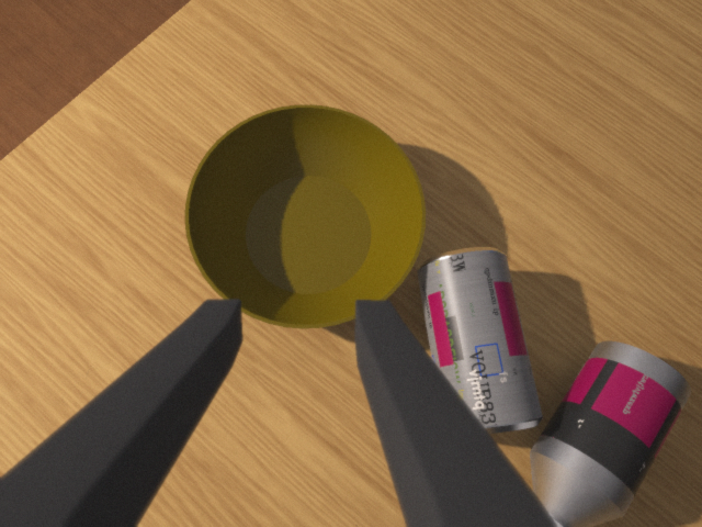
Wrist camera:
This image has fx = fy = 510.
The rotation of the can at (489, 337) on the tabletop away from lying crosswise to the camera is 83 deg.
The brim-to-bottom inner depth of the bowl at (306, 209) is 5.0 centimetres.
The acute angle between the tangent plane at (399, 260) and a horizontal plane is 60 deg.
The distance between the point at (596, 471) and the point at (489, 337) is 10.2 centimetres.
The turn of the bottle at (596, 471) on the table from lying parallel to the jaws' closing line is 52 deg.
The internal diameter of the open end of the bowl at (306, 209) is 16.5 centimetres.
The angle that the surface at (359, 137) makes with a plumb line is 27 deg.
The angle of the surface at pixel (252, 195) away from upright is 45 deg.
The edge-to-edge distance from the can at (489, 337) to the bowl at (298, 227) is 0.9 centimetres.
